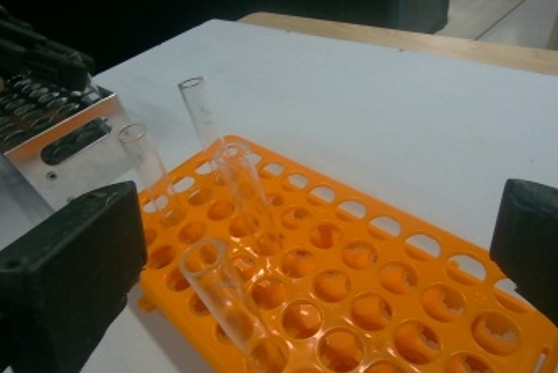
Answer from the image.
The real width of the test tube at (x=134, y=136) is roughly 15 millimeters.
The orange rack has a depth from the camera of 159 millimeters.
Relative to the camera, the test tube at (x=134, y=136) sits at a depth of 177 millimeters.
